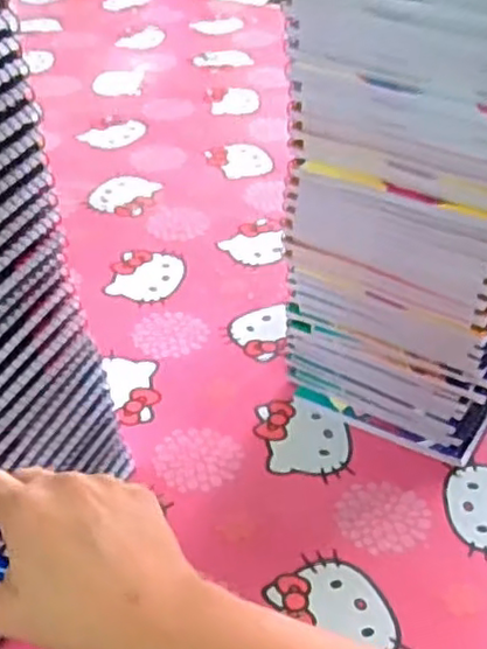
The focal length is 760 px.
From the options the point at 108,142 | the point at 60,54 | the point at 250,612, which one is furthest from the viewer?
the point at 60,54

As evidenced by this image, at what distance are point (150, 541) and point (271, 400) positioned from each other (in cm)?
30.4

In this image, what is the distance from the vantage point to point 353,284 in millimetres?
535

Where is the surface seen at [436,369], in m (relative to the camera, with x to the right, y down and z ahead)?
(0.137, 0.032, 0.531)

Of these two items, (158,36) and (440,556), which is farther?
(158,36)

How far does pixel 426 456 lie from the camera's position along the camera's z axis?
559mm

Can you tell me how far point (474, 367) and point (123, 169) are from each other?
0.544m

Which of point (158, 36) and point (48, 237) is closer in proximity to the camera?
point (48, 237)

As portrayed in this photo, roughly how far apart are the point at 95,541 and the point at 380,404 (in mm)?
318

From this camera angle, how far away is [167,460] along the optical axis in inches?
22.52

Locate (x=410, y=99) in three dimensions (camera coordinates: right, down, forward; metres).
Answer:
(0.095, -0.124, 0.448)

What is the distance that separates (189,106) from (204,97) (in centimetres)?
2.9

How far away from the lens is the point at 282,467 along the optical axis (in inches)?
22.18

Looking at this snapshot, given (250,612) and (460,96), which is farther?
(460,96)

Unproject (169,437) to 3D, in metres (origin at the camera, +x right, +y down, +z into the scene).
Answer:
(-0.057, 0.088, 0.591)

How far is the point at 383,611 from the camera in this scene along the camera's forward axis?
0.459 m

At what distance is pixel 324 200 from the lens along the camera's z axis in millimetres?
513

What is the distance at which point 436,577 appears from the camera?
1.558ft

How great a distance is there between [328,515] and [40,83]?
812 mm

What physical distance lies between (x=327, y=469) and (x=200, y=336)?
0.620ft

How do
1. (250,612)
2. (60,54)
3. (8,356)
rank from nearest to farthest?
1. (250,612)
2. (8,356)
3. (60,54)

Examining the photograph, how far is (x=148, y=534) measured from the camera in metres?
0.325

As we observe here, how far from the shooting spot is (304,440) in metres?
0.581
